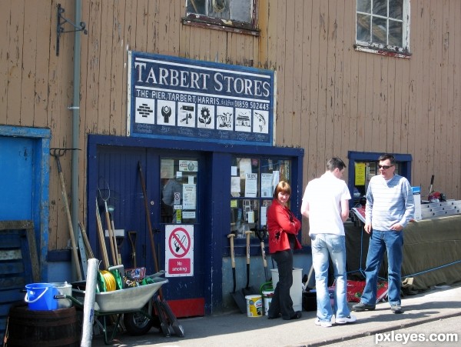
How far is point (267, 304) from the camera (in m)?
9.781
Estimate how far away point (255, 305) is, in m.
9.805
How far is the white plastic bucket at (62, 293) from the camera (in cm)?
745.3
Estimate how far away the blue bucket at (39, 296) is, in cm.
732.4
